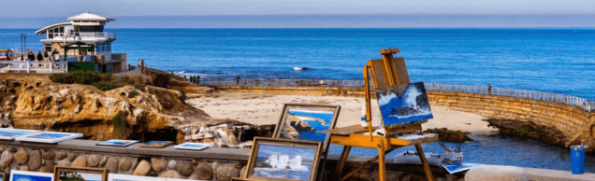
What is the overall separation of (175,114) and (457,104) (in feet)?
69.1

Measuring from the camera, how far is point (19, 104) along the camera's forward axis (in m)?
28.2

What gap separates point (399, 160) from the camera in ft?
22.4

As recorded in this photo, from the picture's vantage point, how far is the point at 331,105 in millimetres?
7062

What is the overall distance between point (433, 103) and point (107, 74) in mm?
20529

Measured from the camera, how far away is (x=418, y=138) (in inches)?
247

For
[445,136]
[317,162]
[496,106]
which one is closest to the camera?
[317,162]

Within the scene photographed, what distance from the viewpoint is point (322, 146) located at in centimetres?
657

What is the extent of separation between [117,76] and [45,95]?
747cm

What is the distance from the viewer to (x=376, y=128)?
6583 mm

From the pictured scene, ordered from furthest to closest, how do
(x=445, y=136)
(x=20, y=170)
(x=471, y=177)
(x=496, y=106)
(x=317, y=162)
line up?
1. (x=496, y=106)
2. (x=445, y=136)
3. (x=20, y=170)
4. (x=317, y=162)
5. (x=471, y=177)

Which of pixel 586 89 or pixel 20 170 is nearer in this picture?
pixel 20 170

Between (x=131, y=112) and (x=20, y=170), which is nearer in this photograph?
(x=20, y=170)

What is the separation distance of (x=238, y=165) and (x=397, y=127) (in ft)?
5.59

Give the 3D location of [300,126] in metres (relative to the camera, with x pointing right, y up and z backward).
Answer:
(0.03, -0.35, -7.07)

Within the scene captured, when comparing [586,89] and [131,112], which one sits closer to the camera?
[131,112]

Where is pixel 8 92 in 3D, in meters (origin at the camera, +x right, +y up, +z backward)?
(-11.26, -0.09, -28.55)

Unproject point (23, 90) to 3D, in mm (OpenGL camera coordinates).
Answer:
(-10728, -21, -28679)

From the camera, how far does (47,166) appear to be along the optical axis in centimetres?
782

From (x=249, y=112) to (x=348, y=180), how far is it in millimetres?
32890

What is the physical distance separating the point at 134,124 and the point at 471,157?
14.8 metres

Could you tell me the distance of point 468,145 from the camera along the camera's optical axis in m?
34.4

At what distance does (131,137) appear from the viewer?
28.1m
